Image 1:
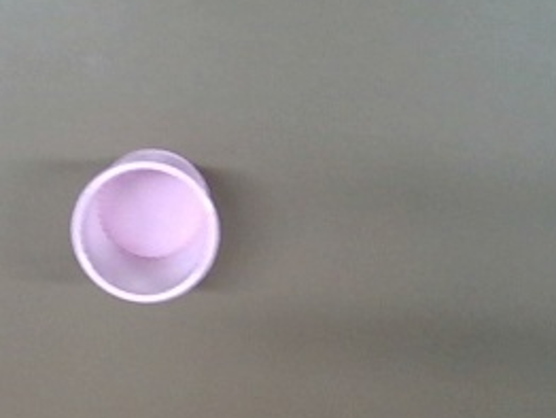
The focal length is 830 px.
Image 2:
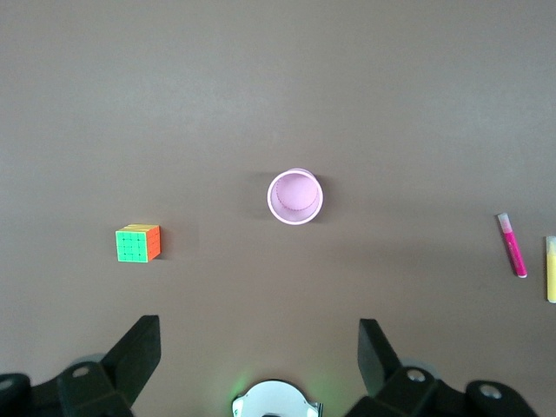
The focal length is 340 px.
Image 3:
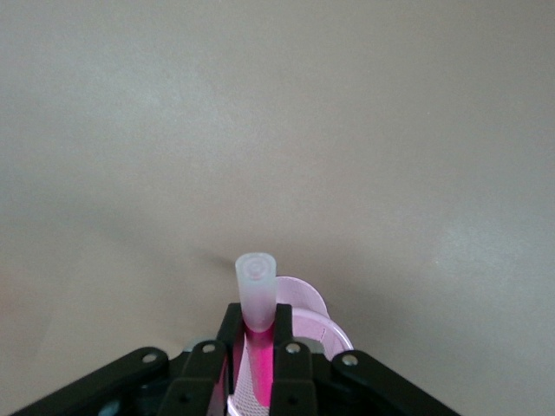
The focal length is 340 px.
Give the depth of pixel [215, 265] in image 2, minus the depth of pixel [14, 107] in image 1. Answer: 10.7 centimetres
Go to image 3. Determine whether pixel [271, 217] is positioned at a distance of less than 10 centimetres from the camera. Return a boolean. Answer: false
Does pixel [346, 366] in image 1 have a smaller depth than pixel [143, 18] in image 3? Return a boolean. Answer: false
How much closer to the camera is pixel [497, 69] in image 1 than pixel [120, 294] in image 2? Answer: 10.7 centimetres
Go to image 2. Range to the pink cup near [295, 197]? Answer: 64.2 centimetres
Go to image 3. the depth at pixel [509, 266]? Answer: 31.3 centimetres
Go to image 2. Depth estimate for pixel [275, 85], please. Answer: 61.4 centimetres
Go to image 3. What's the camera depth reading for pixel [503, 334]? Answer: 31.7 centimetres
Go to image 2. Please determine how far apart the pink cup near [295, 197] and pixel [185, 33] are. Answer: 36.0 centimetres
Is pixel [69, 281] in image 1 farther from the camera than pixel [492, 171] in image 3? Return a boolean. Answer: true
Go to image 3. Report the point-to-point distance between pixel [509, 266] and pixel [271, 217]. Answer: 22.8 centimetres
